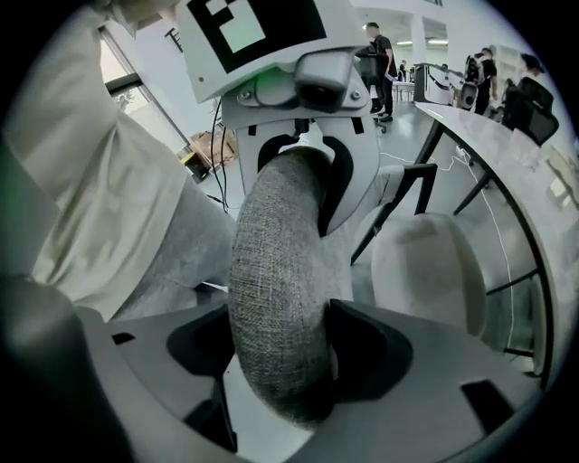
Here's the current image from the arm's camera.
**Is the surface at 227,150 at less than 20 ft from the camera? True or false?**
true

